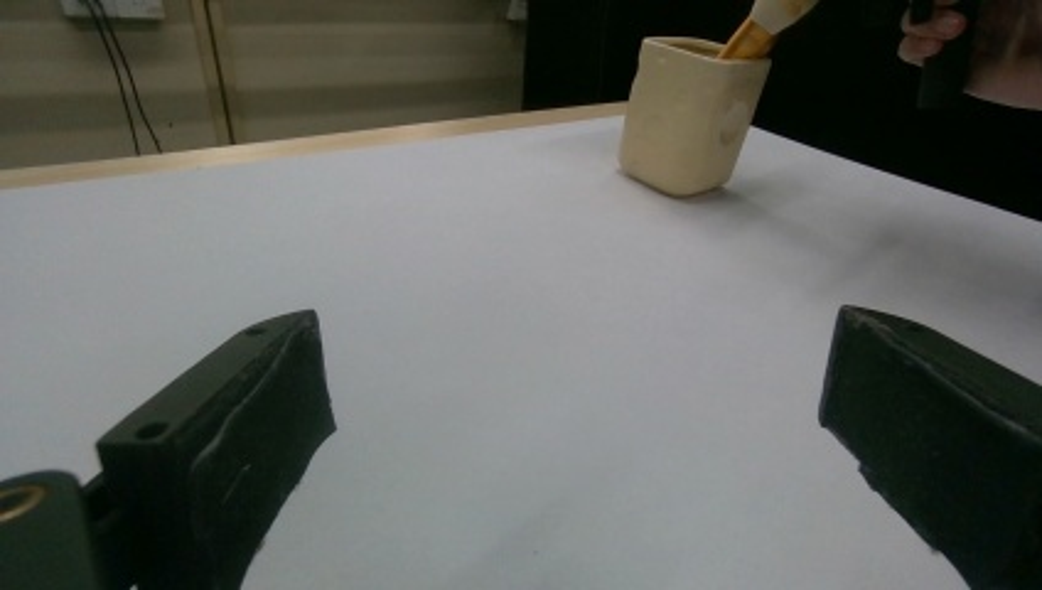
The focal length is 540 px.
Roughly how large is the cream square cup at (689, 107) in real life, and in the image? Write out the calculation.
True size ≈ 13.3 cm
Endpoints: (663, 190), (710, 42)
Apparent size = sqrt((710 - 663)^2 + (190 - 42)^2) = 155 px
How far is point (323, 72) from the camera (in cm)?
144.8
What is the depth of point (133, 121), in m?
1.215
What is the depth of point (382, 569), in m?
0.164
